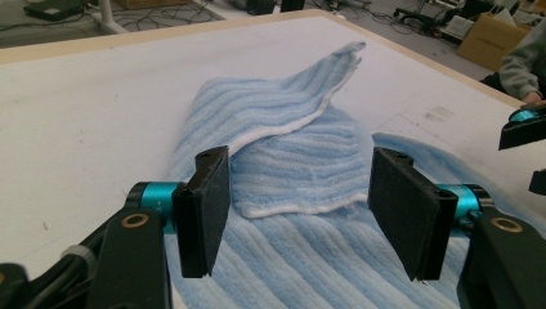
Q: distance camera the towel seen at (303, 129)
[cm] Digits only.
A: 21.7
Q: distance camera the point at (40, 247)
[cm] Digits only.
A: 14.7
Q: distance camera the point at (336, 228)
[cm] Digits only.
A: 19.0
Q: distance camera the point at (122, 76)
[cm] Digits only.
A: 27.5
Q: distance camera the point at (460, 40)
[cm] Digits only.
A: 277.0
Q: distance camera the point at (528, 86)
[cm] Digits only.
A: 113.1
Q: If you measured straight from the towel seen at (303, 129) to the point at (36, 80) with a ruler, what would you get (cm)? Digits only.
A: 23.9
